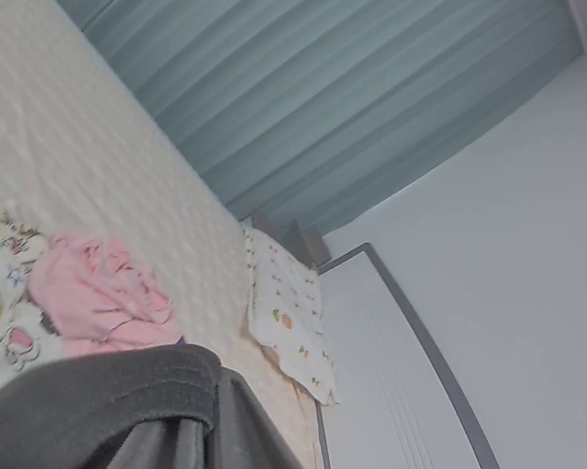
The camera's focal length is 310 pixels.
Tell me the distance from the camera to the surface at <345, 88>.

around 1492 mm

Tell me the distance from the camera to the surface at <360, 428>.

around 879 mm

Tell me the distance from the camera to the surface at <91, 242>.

around 370 mm

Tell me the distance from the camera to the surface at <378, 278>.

around 1343 mm

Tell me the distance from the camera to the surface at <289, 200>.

around 1748 mm

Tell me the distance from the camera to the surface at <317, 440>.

around 871 mm

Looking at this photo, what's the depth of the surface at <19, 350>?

around 186 mm

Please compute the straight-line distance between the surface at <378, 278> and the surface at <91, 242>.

around 1177 mm

